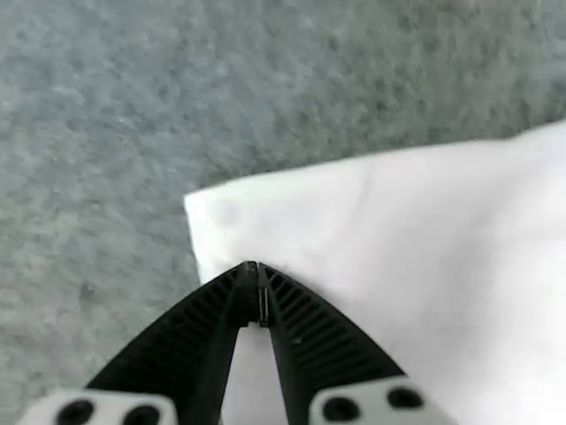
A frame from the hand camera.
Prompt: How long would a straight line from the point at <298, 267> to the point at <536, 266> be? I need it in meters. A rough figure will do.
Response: 0.08 m.

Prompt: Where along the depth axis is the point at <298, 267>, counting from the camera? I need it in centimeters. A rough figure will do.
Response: 14 cm.

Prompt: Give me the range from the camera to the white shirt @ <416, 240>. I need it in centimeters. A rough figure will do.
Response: 14 cm.

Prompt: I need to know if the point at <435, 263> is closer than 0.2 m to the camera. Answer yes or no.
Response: Yes.

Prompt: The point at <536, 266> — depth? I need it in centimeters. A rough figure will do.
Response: 14 cm.

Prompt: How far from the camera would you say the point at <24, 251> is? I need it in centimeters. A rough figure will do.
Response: 13 cm.

